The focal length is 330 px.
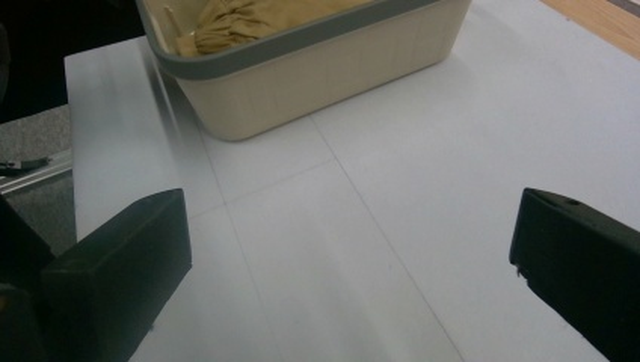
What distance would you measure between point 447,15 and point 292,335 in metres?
0.264

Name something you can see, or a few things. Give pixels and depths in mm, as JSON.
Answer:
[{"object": "cream plastic tub", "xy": [325, 68], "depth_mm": 248}]

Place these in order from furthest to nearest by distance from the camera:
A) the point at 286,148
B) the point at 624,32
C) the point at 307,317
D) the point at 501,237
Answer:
1. the point at 624,32
2. the point at 286,148
3. the point at 501,237
4. the point at 307,317

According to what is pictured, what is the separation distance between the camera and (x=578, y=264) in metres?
0.071

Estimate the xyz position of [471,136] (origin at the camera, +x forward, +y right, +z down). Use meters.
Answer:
(0.267, 0.124, -0.036)

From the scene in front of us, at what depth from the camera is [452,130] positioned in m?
0.271

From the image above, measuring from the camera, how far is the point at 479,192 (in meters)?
0.240

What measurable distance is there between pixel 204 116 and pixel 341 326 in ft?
0.589

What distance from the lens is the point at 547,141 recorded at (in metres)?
0.261

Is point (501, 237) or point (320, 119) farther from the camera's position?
point (320, 119)

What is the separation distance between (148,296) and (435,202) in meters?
0.206

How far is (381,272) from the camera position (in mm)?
212

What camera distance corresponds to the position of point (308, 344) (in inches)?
7.53

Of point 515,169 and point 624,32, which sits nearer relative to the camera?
point 515,169

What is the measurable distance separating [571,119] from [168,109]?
35.1 centimetres

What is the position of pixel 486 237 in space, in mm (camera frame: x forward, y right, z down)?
(221, 113, 39)

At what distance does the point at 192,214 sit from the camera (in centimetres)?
24.2

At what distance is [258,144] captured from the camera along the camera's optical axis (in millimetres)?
274
